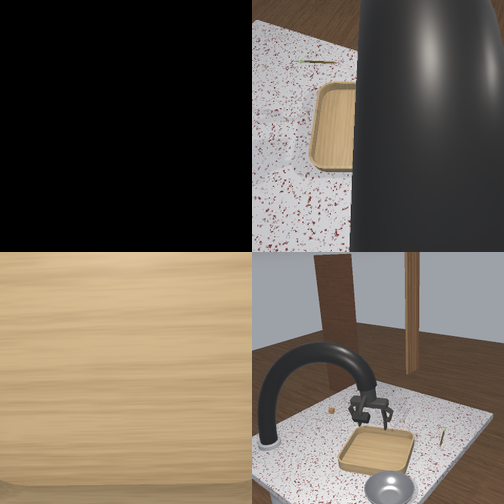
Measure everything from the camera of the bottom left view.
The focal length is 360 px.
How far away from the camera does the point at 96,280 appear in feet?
0.677

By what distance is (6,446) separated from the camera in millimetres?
271

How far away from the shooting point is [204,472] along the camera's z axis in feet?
0.922

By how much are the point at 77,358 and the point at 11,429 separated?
0.080 meters

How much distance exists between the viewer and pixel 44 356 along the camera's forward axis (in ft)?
0.760

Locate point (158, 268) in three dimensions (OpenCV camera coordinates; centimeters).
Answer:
(1.8, -6.1, 20.2)

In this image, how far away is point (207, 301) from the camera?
0.211 metres

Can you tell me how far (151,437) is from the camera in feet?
0.866

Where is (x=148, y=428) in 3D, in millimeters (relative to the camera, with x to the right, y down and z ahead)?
(16, 37, 260)

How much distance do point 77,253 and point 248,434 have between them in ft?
0.562

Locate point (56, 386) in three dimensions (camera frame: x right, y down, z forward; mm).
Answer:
(-47, 6, 243)

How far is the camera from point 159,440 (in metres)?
0.265

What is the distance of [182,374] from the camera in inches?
9.31

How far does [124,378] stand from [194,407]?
5.4cm

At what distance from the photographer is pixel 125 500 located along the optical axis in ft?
0.904
